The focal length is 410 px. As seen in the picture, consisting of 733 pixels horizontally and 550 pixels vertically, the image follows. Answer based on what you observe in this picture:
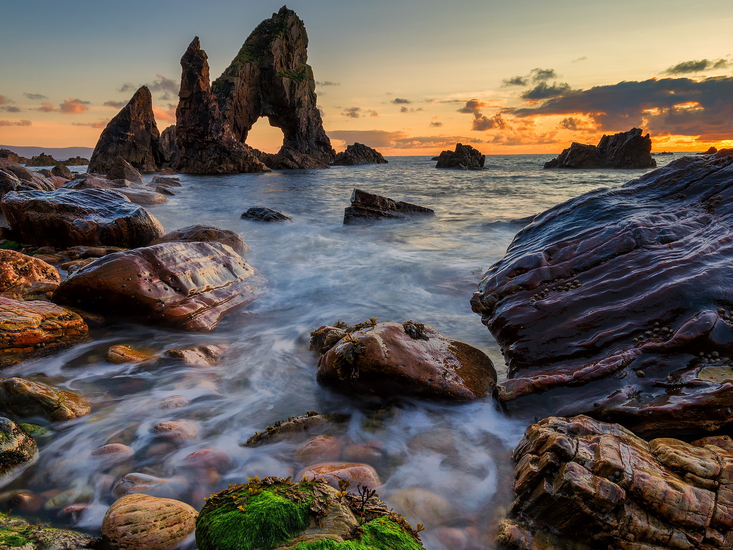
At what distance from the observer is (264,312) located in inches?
241

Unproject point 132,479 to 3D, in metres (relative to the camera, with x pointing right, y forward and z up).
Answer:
(-1.49, 2.79, -1.32)

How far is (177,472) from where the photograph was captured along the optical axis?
290 centimetres

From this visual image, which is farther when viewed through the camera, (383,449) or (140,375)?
(140,375)

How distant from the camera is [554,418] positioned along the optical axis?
2.64m

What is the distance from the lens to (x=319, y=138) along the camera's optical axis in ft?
231

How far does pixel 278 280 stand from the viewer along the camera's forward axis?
762cm

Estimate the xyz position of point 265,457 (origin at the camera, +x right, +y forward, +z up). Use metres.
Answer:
(-0.72, 3.06, -1.32)

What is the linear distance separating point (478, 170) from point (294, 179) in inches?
1135

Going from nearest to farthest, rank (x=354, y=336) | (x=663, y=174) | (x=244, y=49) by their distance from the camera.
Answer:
(x=354, y=336) → (x=663, y=174) → (x=244, y=49)

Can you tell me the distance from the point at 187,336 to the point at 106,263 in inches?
50.3

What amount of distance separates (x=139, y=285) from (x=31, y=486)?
2.74 m

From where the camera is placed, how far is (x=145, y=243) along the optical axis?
856 centimetres

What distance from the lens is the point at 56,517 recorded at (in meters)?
2.51

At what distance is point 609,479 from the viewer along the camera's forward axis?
1.98 meters

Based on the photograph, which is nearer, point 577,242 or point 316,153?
point 577,242

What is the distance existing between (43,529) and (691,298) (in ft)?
15.4

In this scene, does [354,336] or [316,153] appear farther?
[316,153]

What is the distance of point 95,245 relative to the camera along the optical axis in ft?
27.1

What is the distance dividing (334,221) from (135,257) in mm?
8855

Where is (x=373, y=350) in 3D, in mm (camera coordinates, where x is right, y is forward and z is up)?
(78, 3574, -656)

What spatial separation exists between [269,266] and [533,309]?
575cm

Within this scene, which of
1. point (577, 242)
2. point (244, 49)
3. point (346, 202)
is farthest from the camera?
point (244, 49)
